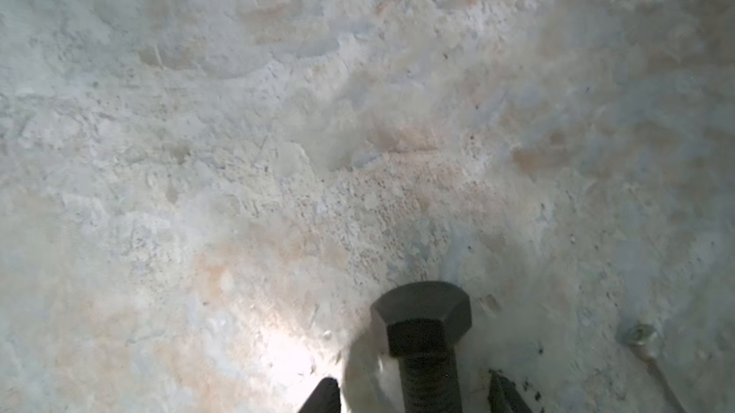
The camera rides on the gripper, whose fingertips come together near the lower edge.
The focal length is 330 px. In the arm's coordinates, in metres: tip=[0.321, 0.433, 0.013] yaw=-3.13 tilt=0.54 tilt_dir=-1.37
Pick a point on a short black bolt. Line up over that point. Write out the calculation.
Short black bolt: at (429, 367)
Going straight down, the gripper lands at: (405, 397)
Error right in the picture ≈ 0.007 m
Error up in the picture ≈ 0.013 m
Picture right, in the arm's axes = (cos(yaw), sin(yaw)) = (cos(-3.13), sin(-3.13)) = (-1.000, -0.012)
Picture up, in the arm's axes = (-sin(yaw), cos(yaw)) = (0.012, -1.000)
Move = error right × picture right + error up × picture up = 0.007 × (-1.000, -0.012) + 0.013 × (0.012, -1.000) = (-0.007, -0.013) m
Goal = tip + move = (0.321, 0.433) + (-0.007, -0.013) = (0.314, 0.420) m
Distance to move = √((-0.007)² + (-0.013)²) = 0.015 m
Lined up before moving (within 0.02 m)? 0.015 < 0.02, so yes
